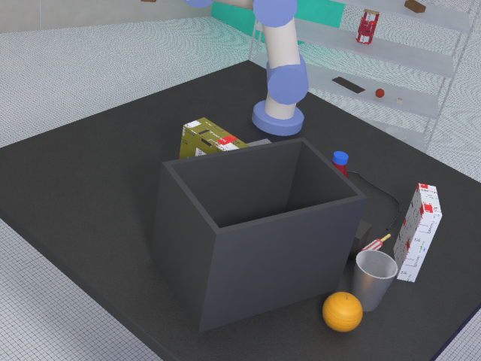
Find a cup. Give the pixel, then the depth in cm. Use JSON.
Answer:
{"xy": [368, 283], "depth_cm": 122.8}

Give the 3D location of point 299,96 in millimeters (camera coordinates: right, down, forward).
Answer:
(145, -206, 1687)

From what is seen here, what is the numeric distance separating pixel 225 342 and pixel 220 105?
813mm

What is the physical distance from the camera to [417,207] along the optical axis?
4.318 feet

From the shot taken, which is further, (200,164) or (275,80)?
(275,80)

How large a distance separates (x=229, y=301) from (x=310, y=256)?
0.540 feet

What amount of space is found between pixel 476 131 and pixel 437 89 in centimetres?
42.8

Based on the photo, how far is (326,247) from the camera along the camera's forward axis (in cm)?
121.4

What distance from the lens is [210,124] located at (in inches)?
53.90

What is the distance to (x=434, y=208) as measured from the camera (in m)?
1.282

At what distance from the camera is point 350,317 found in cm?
118.5

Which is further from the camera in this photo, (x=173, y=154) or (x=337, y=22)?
(x=337, y=22)

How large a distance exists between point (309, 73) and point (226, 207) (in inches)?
74.28

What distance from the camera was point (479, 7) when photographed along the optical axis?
2654 millimetres

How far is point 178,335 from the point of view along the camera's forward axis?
1.156 meters

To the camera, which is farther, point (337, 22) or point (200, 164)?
point (337, 22)

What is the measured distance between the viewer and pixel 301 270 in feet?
3.989

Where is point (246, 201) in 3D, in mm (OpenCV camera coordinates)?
(11, 40, 1327)
